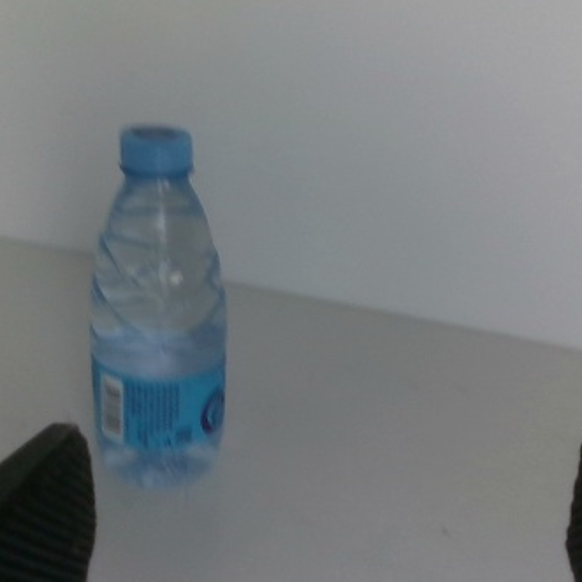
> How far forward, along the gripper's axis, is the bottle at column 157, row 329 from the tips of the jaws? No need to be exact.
Around 22 centimeters forward.
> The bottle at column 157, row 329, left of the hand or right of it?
Pretty sure it's left.
